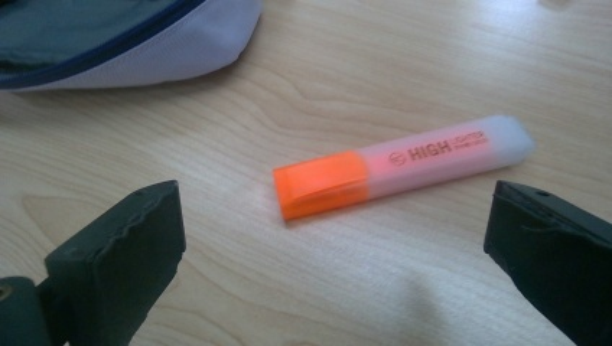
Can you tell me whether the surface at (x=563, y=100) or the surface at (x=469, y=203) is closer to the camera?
surface at (x=469, y=203)

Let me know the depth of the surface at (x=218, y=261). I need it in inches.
5.4

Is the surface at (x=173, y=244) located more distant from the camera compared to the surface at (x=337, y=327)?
nope

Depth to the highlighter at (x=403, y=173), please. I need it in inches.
5.5

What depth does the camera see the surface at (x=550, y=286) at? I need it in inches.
2.6

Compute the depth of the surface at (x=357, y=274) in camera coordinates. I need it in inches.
5.1

